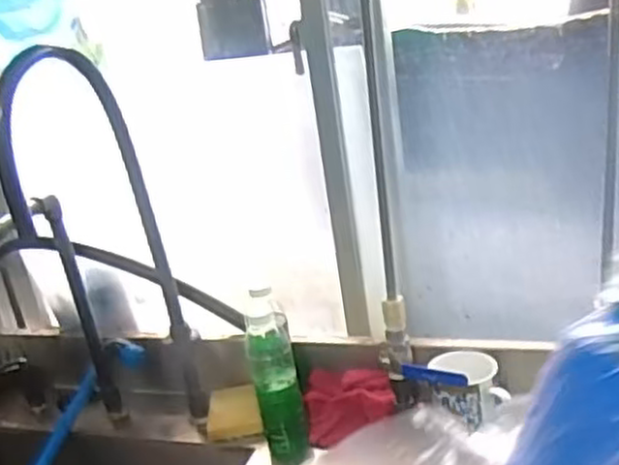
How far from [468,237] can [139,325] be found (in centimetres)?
58.5

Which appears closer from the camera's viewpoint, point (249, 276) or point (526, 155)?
point (526, 155)

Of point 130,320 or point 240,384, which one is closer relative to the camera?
point 240,384

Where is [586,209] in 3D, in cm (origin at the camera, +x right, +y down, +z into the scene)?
(35.6, -2.8, 93.6)

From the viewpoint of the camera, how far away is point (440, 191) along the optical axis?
3.334 ft

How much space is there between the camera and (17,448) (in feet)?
3.987

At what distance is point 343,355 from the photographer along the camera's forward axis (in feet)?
3.460

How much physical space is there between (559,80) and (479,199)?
18.1 centimetres

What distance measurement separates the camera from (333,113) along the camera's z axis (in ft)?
3.350

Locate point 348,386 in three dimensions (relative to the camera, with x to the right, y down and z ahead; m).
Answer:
(0.055, 0.215, 1.016)

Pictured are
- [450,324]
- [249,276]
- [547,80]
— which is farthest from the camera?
[249,276]

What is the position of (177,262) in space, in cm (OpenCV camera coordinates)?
(-20.9, 5.0, 119.2)

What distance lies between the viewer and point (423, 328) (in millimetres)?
1089

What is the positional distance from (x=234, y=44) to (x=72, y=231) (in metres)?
0.590

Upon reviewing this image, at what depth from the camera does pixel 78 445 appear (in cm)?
112.4

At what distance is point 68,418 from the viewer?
1101mm

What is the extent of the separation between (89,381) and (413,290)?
0.495m

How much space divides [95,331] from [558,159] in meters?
0.685

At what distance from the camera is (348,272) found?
1094 millimetres

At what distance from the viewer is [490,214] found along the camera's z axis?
99.8 centimetres

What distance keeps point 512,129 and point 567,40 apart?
126 millimetres

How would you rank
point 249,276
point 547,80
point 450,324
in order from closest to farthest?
point 547,80 → point 450,324 → point 249,276
